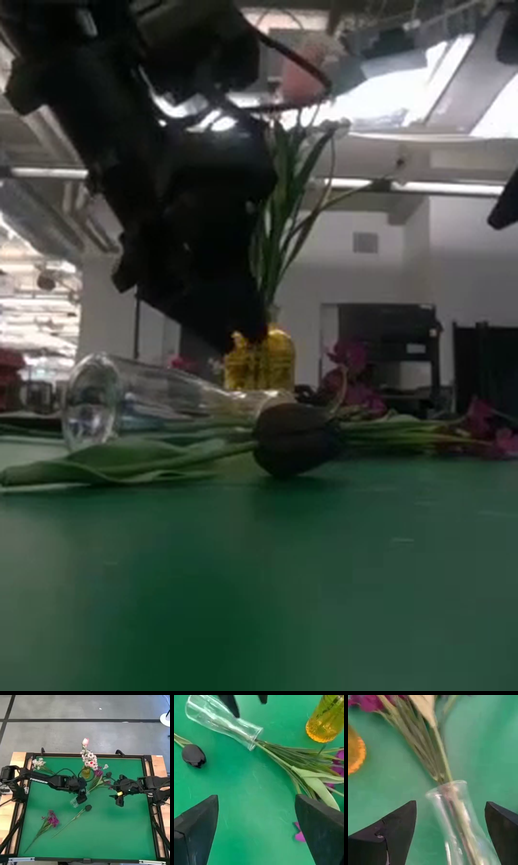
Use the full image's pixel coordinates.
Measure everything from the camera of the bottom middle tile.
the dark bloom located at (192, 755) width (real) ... 4.2 cm
